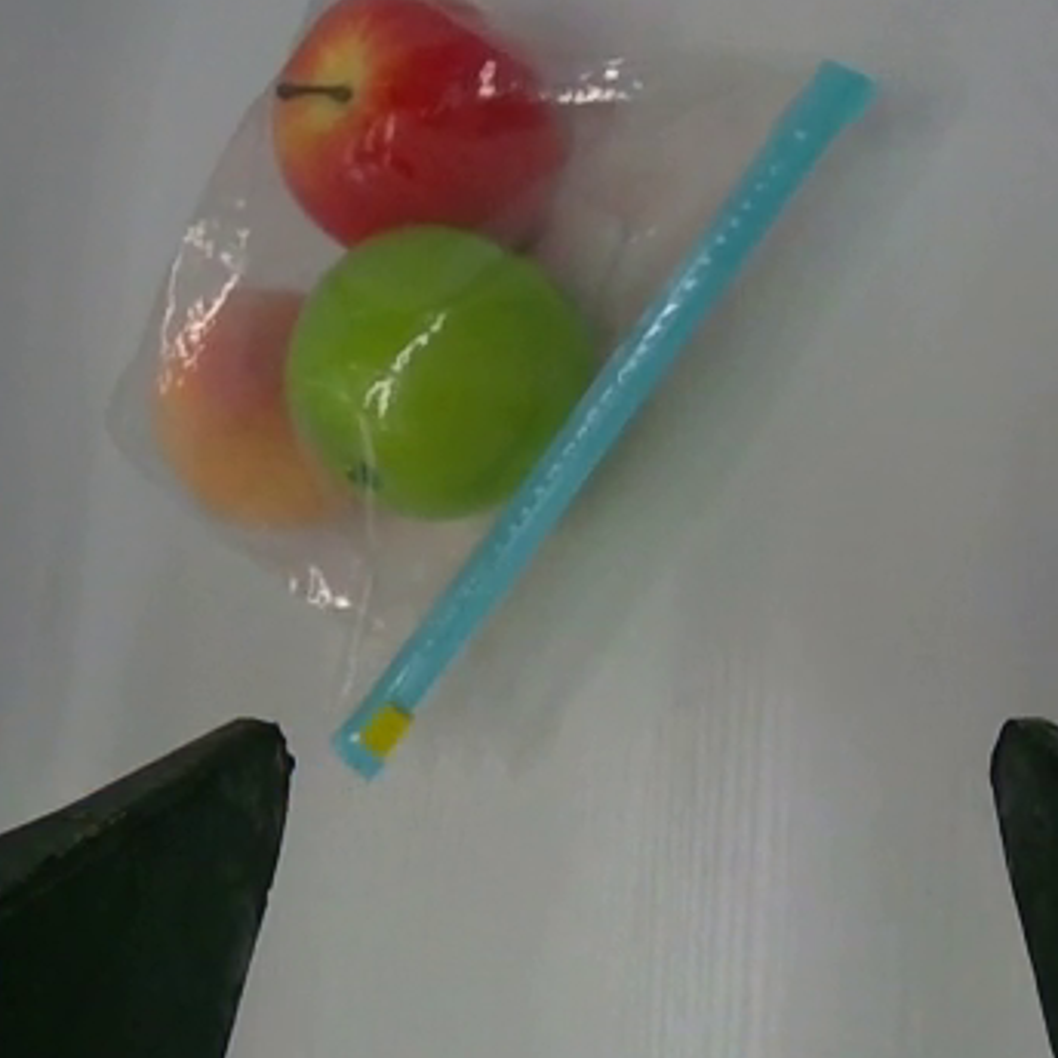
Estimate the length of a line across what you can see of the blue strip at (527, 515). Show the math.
Physical size: about 22.6 cm
Opposite edges: (348, 761), (853, 71)
Size in pixels = sqrt((853 - 348)^2 + (761 - 71)^2) = 855 px
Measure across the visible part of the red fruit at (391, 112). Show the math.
Physical size: about 8.1 cm
Opposite edges: (274, 115), (551, 110)
Size in pixels = sqrt((551 - 274)^2 + (115 - 110)^2) = 277 px
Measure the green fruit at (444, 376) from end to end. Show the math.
Physical size: about 7.5 cm
Opposite edges: (313, 289), (546, 444)
Size in pixels = sqrt((546 - 313)^2 + (444 - 289)^2) = 280 px
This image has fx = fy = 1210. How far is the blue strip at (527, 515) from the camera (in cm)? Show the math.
Distance = focal length * physical size / size in pixels = 1210 * 22.6 / 855 = 32.0 cm
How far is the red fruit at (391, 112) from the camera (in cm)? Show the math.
Distance = focal length * physical size / size in pixels = 1210 * 8.1 / 277 = 35.4 cm
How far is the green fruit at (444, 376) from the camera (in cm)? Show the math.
Distance = focal length * physical size / size in pixels = 1210 * 7.5 / 280 = 32.4 cm
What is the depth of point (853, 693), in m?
0.303
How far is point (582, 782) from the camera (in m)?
0.345
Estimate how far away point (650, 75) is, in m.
0.365
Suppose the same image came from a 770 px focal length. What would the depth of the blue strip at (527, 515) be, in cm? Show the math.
Distance = focal length * physical size / size in pixels = 770 * 22.6 / 855 = 20.4 cm
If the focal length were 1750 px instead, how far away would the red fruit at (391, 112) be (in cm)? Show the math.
Distance = focal length * physical size / size in pixels = 1750 * 8.1 / 277 = 51.2 cm
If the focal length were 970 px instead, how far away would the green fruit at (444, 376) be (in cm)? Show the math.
Distance = focal length * physical size / size in pixels = 970 * 7.5 / 280 = 26.0 cm
